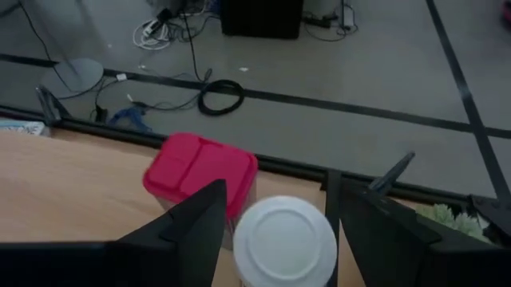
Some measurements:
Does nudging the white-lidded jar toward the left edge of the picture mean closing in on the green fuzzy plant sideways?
no
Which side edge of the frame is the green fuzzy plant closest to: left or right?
right
